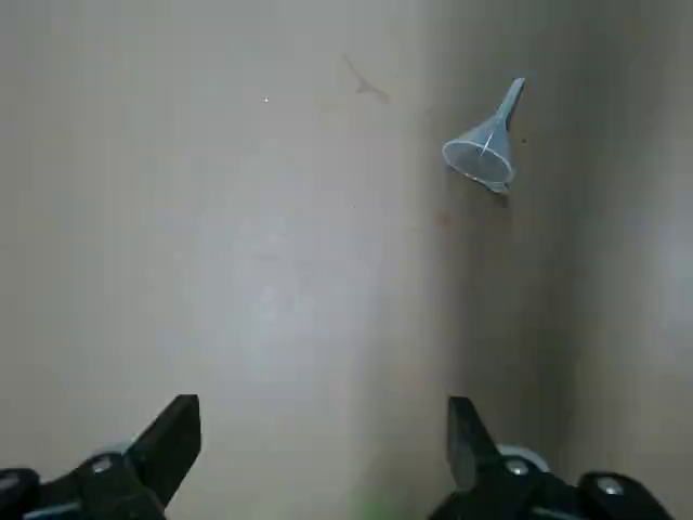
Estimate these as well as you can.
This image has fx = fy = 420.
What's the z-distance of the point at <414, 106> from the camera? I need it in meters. ~0.528 meters.
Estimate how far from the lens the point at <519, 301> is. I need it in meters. ~0.576 meters.
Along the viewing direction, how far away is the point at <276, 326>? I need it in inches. ~23.7 inches.
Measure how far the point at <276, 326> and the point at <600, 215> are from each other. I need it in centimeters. ~46.2 centimeters.
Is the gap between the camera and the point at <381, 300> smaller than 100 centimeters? Yes.
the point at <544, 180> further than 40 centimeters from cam Yes.
